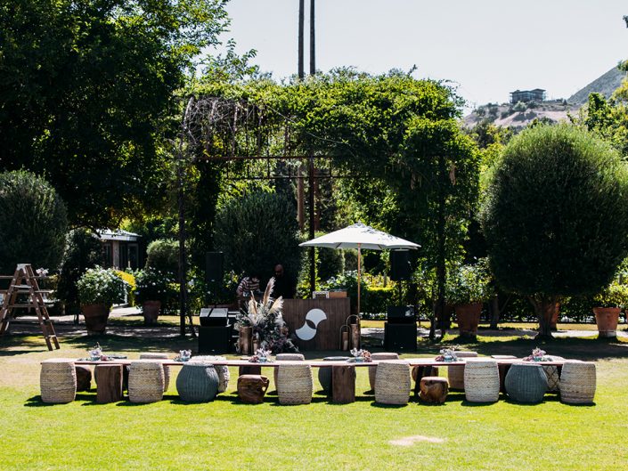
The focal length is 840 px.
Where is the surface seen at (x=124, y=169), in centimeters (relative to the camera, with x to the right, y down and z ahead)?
(-454, -158, 2000)

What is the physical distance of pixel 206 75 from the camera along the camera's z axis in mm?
22781

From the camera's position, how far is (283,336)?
14.6m

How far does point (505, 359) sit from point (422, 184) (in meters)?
7.56

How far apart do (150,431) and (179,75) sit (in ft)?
45.2

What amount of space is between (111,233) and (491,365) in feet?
79.2

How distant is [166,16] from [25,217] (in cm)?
708

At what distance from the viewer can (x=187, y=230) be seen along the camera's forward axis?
770 inches

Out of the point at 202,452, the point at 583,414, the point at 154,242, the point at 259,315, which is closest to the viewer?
the point at 202,452

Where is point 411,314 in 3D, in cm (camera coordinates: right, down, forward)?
(180, 147, 1552)

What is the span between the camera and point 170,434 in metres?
7.67

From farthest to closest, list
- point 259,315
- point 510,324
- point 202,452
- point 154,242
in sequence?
point 154,242, point 510,324, point 259,315, point 202,452

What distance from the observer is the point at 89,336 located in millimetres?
17375

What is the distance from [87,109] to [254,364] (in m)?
12.1

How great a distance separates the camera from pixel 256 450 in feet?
23.3

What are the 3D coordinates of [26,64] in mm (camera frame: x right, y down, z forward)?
(-6212, -3693, 18031)

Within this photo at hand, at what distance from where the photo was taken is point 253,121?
63.6 feet

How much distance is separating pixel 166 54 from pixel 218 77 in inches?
92.8

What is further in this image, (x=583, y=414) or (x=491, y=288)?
(x=491, y=288)

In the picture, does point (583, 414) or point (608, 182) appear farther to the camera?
point (608, 182)

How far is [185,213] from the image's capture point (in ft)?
63.7

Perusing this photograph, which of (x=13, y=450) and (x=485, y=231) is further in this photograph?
(x=485, y=231)

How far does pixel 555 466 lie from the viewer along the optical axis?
6.54 m
